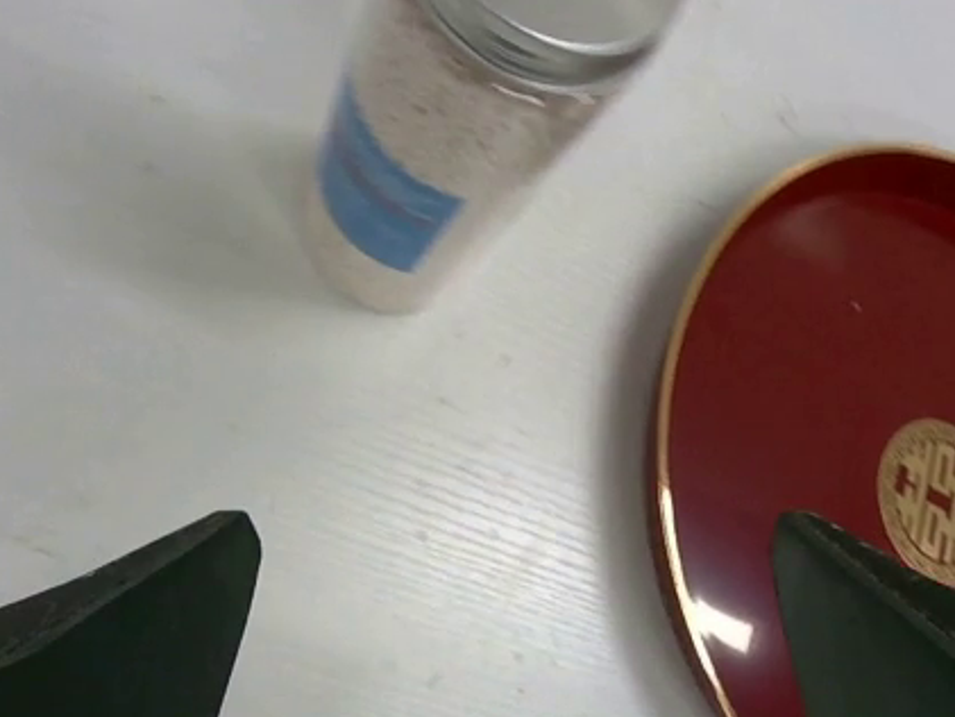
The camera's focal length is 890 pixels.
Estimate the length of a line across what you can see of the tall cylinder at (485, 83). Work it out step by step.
Actual size ~ 5.8 cm
Edges: (354, 40), (593, 120)
Size in pixels = sqrt((593 - 354)**2 + (120 - 40)**2) = 252 px
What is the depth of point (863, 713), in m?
0.109
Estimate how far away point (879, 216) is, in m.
0.391
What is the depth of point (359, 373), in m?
0.289
